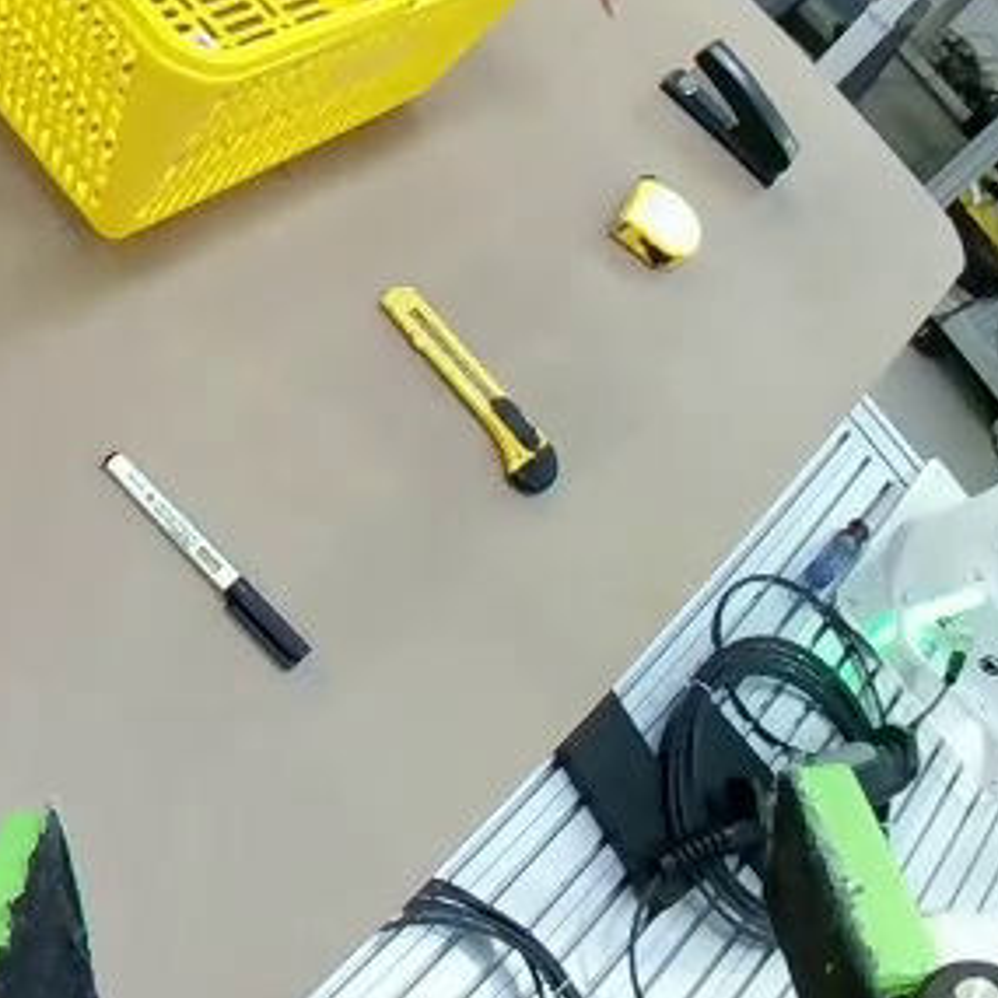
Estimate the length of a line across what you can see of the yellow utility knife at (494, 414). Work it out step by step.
Actual size ~ 14.0 cm
Endpoints: (402, 289), (545, 484)
Size in pixels = sqrt((545 - 402)**2 + (484 - 289)**2) = 242 px
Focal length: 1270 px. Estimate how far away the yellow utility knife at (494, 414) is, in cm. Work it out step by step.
Distance from the camera = focal length * actual size / size in pixels = 1270 * 14.0 / 242 = 73.5 cm
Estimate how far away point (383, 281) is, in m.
0.748
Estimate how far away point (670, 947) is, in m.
0.775
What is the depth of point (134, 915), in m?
0.522
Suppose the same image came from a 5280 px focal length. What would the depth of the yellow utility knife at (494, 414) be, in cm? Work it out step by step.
Distance from the camera = focal length * actual size / size in pixels = 5280 * 14.0 / 242 = 305.5 cm
